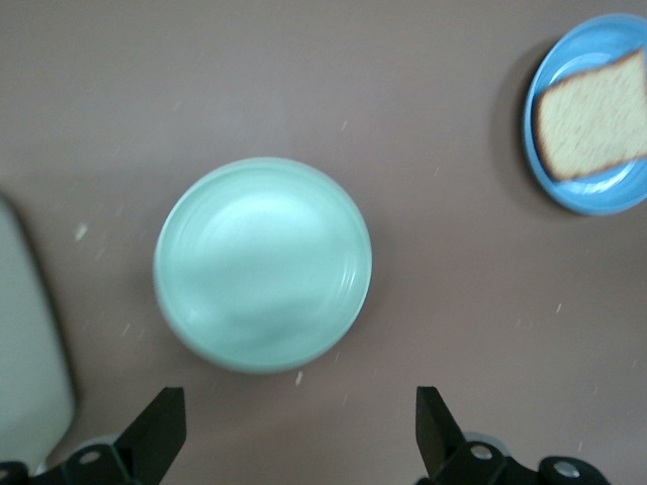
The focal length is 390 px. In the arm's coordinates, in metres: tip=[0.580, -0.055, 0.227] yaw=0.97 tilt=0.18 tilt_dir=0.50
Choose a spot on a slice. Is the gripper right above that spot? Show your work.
Slice: pixel (589, 115)
Spot straight below the gripper: (278, 271)
Error right in the image ~ 0.333 m
Error up in the image ~ 0.149 m
Image right, in the arm's axes = (cos(yaw), sin(yaw)) = (cos(0.97), sin(0.97)) = (0.565, 0.825)
Image up, in the arm's axes = (-sin(yaw), cos(yaw)) = (-0.825, 0.565)
Move = error right * image right + error up * image up = 0.333 * (0.565, 0.825) + 0.149 * (-0.825, 0.565) = (0.065, 0.359) m
New position = tip + move = (0.580, -0.055) + (0.065, 0.359) = (0.645, 0.304) m
Distance to move = sqrt(0.065**2 + 0.359**2) = 0.365 m
Lined up (within 0.02 m)? 0.365 >= 0.02, so no
